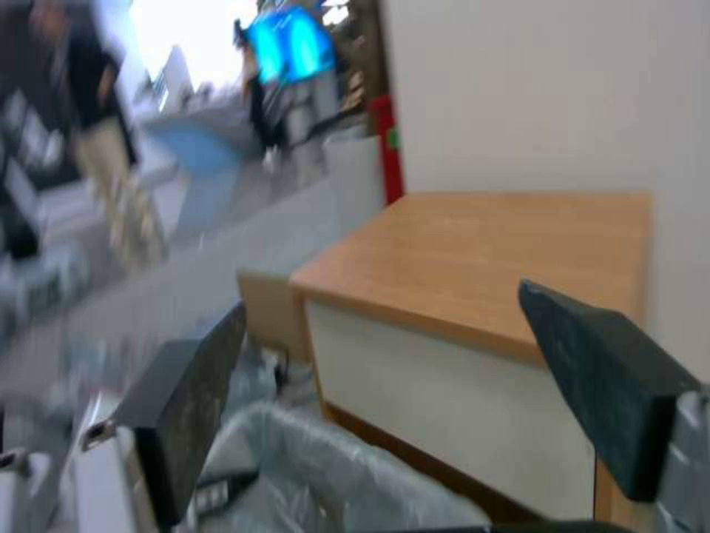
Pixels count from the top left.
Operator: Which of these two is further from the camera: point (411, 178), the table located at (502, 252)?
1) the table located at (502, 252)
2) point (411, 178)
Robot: 2) point (411, 178)
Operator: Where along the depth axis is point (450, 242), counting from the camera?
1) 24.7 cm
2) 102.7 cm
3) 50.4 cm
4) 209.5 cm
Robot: 3) 50.4 cm
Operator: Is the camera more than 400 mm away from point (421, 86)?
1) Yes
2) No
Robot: 1) Yes
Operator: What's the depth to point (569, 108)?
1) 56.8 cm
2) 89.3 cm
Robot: 1) 56.8 cm
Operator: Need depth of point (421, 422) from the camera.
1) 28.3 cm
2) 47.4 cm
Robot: 2) 47.4 cm
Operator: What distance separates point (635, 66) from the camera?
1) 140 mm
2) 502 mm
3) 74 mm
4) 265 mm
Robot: 2) 502 mm
